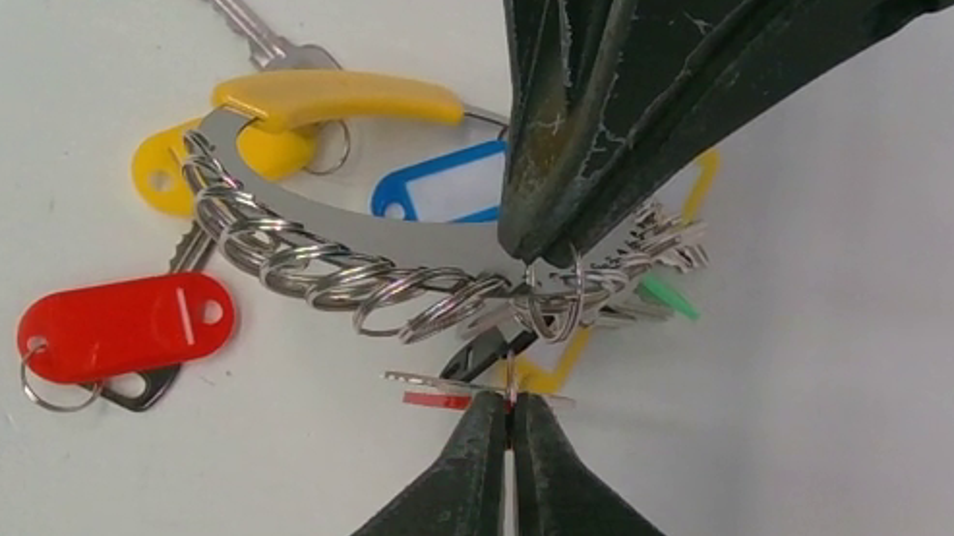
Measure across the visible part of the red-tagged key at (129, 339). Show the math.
True size ≈ 2.2 cm
Opposite edges: (120, 283), (135, 371)
Size in pixels = √((135 − 120)² + (371 − 283)²) = 89 px
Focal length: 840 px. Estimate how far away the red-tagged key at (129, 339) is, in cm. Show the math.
Depth = focal length × true size ÷ size in pixels = 840 × 2.2 ÷ 89 = 20.8 cm
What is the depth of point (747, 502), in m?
0.292
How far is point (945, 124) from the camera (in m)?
0.341
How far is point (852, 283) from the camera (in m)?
0.316
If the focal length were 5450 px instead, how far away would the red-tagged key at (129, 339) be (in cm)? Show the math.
Depth = focal length × true size ÷ size in pixels = 5450 × 2.2 ÷ 89 = 134.7 cm
